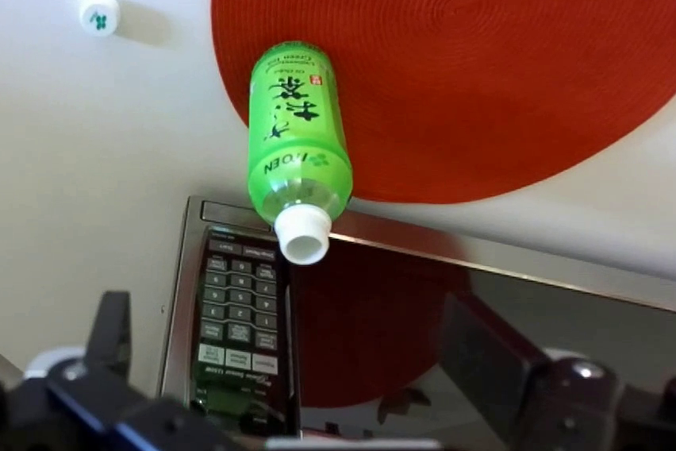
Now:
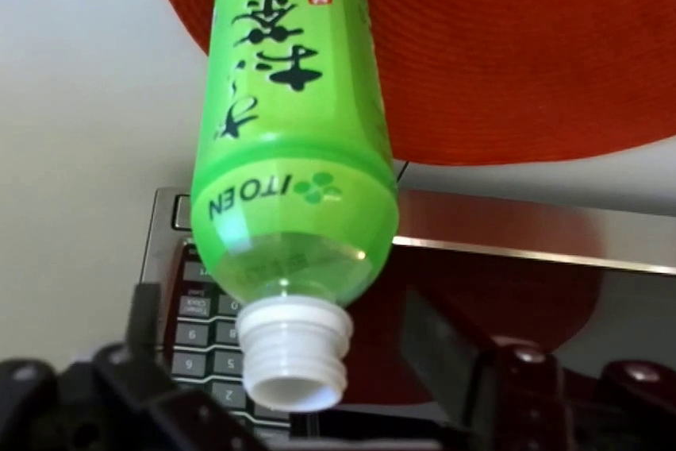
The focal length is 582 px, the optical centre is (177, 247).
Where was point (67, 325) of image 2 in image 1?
[81, 315]
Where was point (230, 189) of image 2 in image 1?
[276, 158]
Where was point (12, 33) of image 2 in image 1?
[115, 84]
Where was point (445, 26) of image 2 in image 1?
[378, 111]
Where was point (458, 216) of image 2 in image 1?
[381, 229]
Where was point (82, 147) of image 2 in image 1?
[138, 165]
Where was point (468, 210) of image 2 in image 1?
[387, 227]
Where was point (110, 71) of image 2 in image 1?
[172, 116]
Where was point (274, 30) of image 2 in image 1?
[293, 93]
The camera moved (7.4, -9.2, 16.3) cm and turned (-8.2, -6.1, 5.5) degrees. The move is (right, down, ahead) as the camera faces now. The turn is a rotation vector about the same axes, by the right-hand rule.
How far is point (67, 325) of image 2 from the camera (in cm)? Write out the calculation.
In image 1: (81, 315)
Lens distortion: small
With the camera's turn undone = (81, 315) rotated by (8.2, 6.1, -5.5) degrees = (147, 237)
Disparity in y = 237 − 325 = -88 px
Pixels from centre = 237 − 247 = -10 px
Depth = (focal length × move down − pixels from centre × move ahead) / disparity = (582 × (-9.2) − (-10) × 16.3) / (-88) = (-5354.4 − (-163)) / (-88) = -5191.4 / (-88) = 59.0 cm
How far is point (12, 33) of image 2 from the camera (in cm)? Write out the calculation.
In image 1: (115, 84)
Lens distortion: small
With the camera's turn undone = (115, 84) rotated by (8.2, 6.1, -5.5) degrees = (156, -4)
Disparity in x = 156 − 12 = 144 px
Pixels from centre = 156 − 177 = -21 px
Depth = (focal length × move right − pixels from centre × move ahead) / disparity = (582 × 7.4 − (-21) × 16.3) / 144 = (4306.8 − (-342.3)) / 144 = 4649.1 / 144 = 32.3 cm
